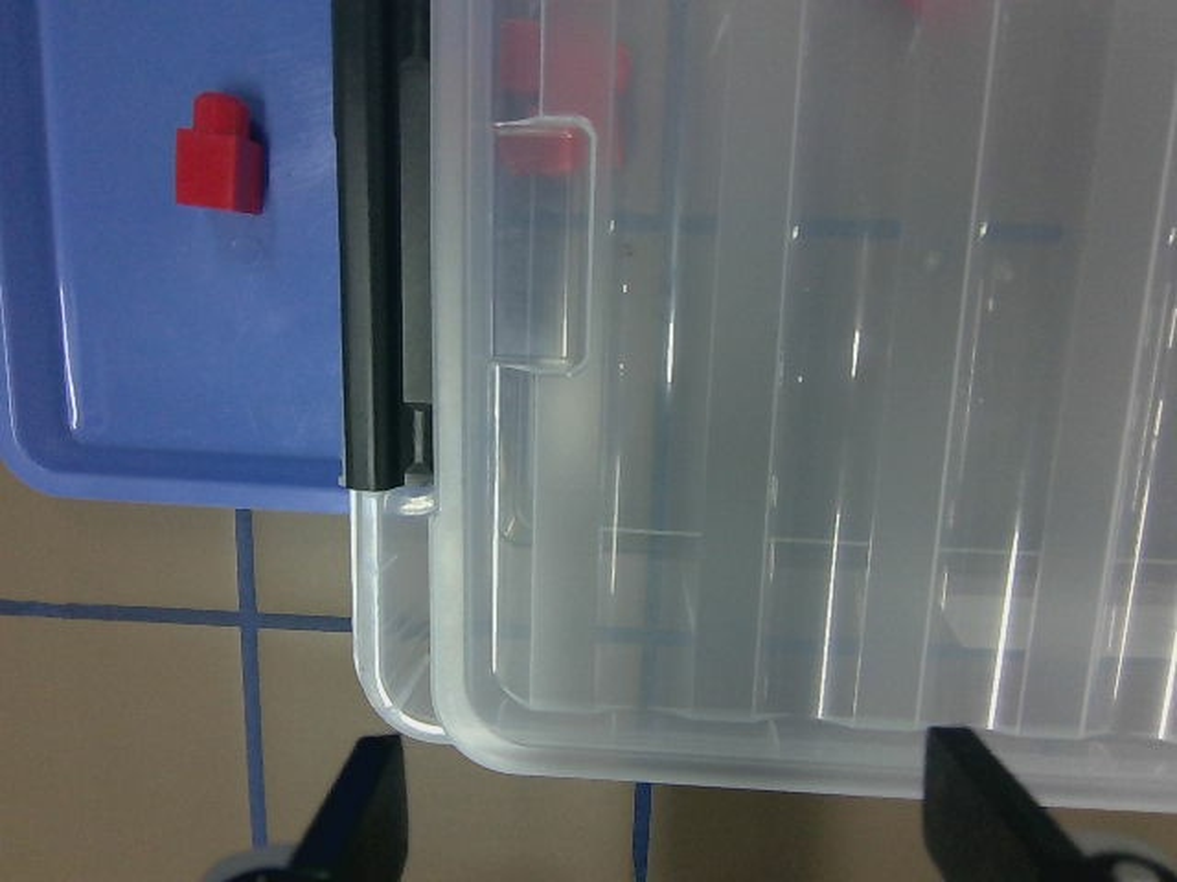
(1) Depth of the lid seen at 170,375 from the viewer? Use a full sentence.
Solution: From the lens, the lid seen at 170,375 is about 18.8 inches away.
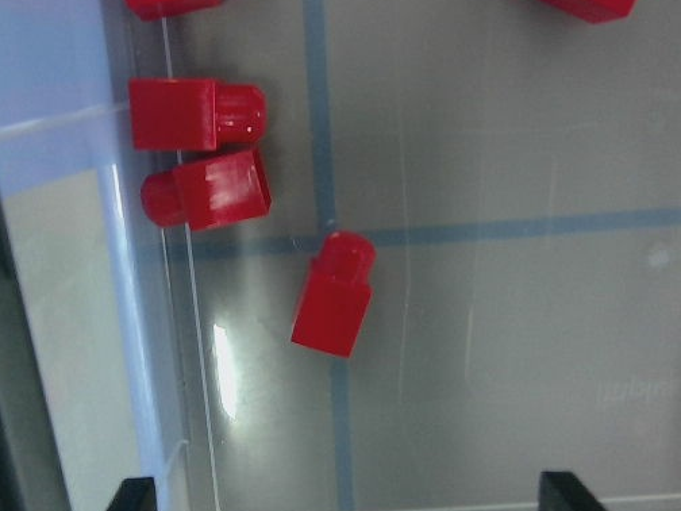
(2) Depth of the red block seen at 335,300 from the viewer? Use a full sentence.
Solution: From the lens, the red block seen at 335,300 is about 11.8 inches away.
